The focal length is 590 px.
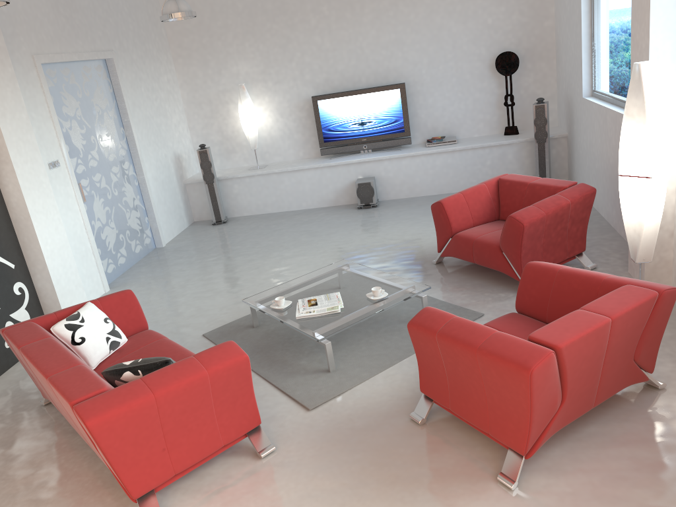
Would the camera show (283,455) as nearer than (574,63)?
Yes

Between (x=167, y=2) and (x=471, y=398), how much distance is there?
5102 mm

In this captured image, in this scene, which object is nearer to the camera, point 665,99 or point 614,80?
point 665,99

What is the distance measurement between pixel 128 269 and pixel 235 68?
3.49 meters

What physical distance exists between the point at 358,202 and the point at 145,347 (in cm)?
464

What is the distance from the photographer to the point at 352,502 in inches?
117

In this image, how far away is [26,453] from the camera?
3.81m

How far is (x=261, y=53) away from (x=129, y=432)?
688 centimetres

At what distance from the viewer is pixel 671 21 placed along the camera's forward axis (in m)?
3.97

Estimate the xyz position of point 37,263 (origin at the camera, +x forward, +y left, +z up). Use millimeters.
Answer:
(5371, 2759, -88)

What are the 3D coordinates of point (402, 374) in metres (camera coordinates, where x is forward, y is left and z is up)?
(4.02, -0.44, -0.83)

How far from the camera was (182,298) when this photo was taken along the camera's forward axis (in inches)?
238

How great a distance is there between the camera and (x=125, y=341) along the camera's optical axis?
4.25 metres

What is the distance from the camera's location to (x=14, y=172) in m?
5.08

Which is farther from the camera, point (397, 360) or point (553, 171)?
point (553, 171)

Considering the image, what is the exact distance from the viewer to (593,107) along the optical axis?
21.0ft

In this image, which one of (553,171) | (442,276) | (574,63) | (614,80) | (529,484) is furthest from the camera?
(553,171)

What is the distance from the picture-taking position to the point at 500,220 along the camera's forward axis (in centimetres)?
570

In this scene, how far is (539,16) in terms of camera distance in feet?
26.0

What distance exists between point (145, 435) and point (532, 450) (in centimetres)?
195

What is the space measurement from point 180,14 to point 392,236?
3.30m

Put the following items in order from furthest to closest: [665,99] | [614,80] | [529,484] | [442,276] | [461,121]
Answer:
[461,121]
[614,80]
[442,276]
[665,99]
[529,484]

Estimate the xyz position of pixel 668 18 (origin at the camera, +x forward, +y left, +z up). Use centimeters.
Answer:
(397, -224, 159)
